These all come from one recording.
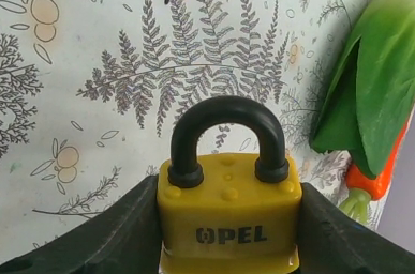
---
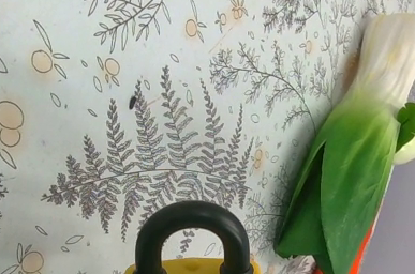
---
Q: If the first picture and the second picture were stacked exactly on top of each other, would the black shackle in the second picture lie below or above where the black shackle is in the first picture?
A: below
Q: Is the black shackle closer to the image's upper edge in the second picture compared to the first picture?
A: no
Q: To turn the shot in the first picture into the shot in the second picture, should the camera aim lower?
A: no
